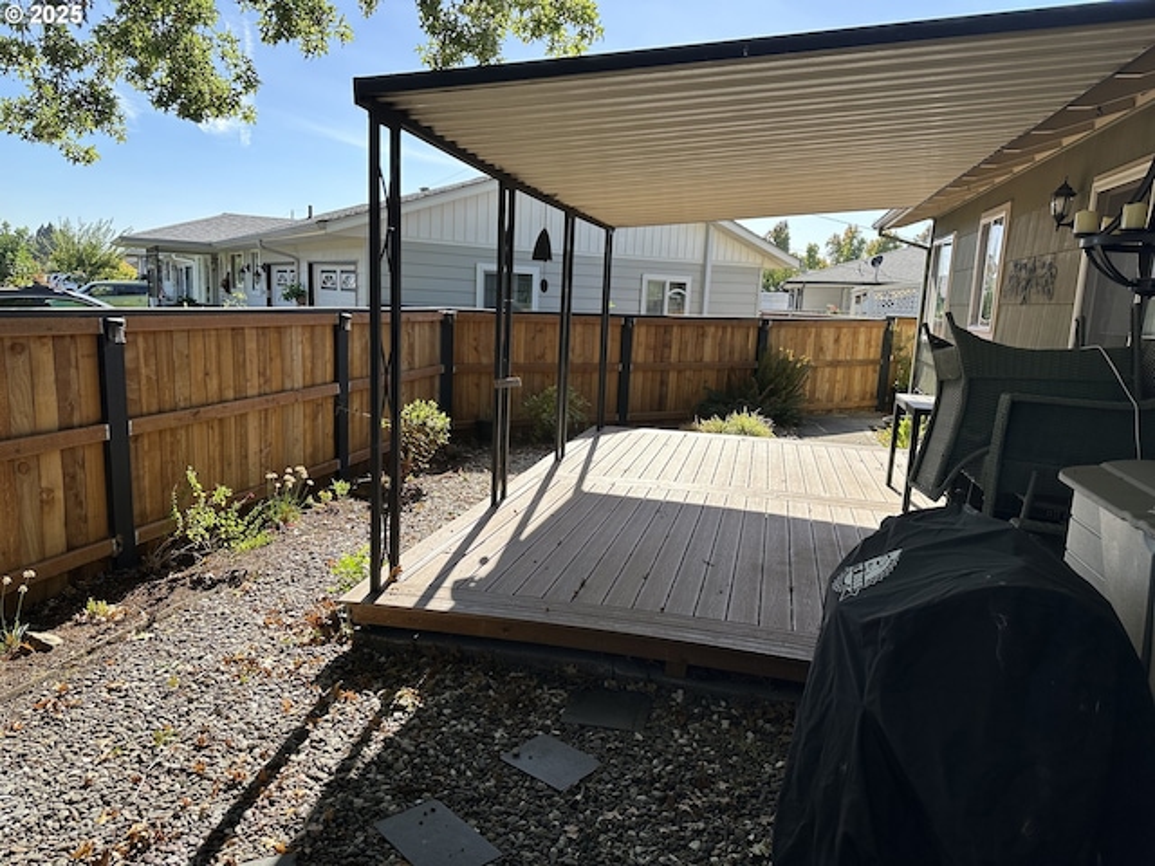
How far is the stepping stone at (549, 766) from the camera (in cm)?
242.2
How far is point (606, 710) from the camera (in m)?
2.756
